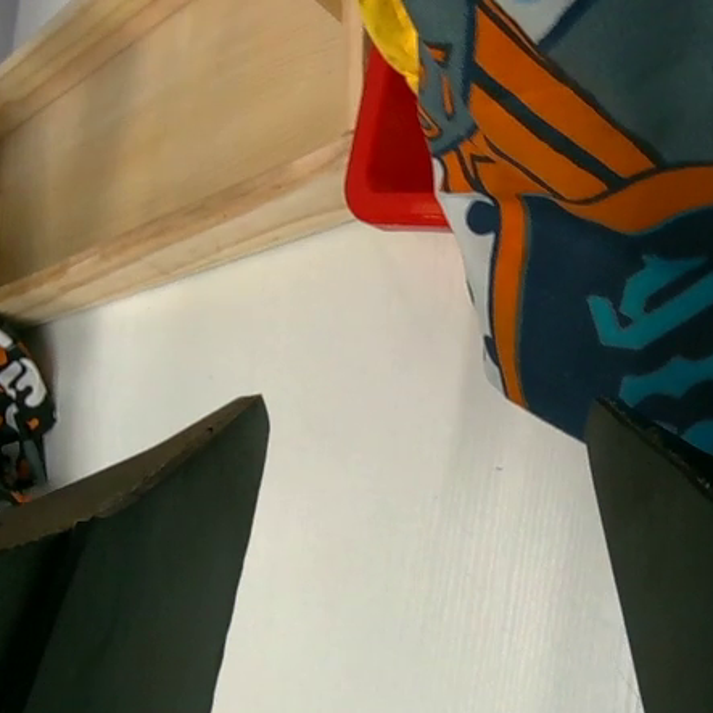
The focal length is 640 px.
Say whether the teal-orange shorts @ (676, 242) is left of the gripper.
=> No.
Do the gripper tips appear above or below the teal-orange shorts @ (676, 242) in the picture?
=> Below.
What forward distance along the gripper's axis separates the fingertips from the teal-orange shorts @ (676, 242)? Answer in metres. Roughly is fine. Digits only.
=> 0.04
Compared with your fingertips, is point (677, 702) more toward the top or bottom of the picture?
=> Bottom.
